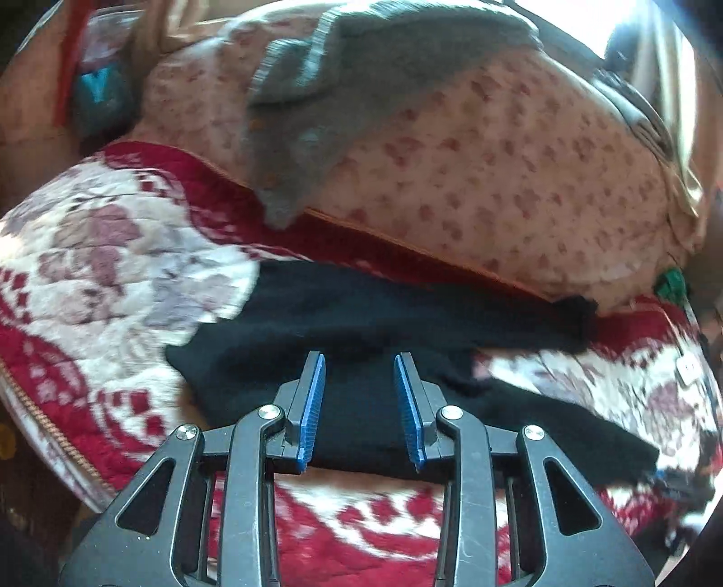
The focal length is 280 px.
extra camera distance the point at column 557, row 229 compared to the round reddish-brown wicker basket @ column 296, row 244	No round reddish-brown wicker basket in this image
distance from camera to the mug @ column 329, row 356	Can't see any mug
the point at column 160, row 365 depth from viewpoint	228 millimeters
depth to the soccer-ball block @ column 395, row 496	Soccer-ball block not found
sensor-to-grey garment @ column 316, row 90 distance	374 millimeters
